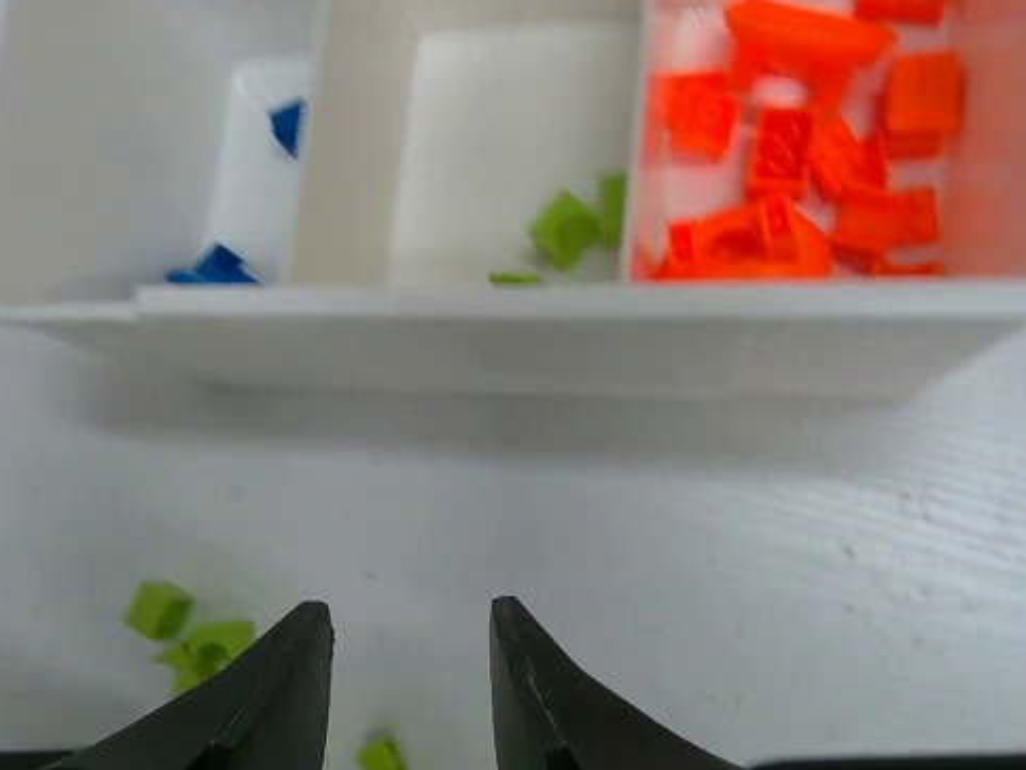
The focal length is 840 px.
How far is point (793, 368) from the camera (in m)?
0.20
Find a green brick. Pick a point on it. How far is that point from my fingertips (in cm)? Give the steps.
Where the fingertips would meet: at (409, 617), depth ≈ 14.9 cm
Green brick: at (160, 609), depth ≈ 27.6 cm
Forward = object depth − fingertip depth = 27.6 − 14.9 = 12.7 cm
Right of the fingertips ≈ -8.7 cm
Down from the fingertips ≈ 1.4 cm
Straight-line distance = √(forward² + right² + down²) = √(12.7² + (-8.7)² + 1.4²) = 15.5 cm
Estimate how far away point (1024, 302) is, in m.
0.14
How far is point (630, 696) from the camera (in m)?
0.24
